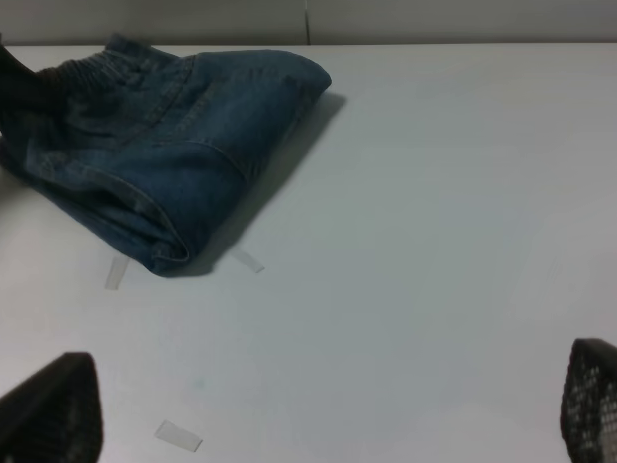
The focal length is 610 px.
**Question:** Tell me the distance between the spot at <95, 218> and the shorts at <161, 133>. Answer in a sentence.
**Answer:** My estimate is 8.7 cm.

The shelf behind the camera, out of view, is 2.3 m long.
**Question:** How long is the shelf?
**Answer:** The shelf is 2.3 m long.

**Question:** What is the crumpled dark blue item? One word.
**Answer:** Clothing

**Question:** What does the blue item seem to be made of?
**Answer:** It seems to be made of denim.

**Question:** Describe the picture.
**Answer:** A crumpled dark blue denim garment lies at the upper left of a white table marked with a few pieces of tape, with dark gripper parts at the lower corners.

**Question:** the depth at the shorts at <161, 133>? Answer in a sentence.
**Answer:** The camera is 50.3 cm from the shorts at <161, 133>.

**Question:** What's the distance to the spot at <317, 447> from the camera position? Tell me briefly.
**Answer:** 36.6 cm.

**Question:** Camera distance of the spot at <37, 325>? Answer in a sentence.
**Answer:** I'd estimate 44.1 cm.

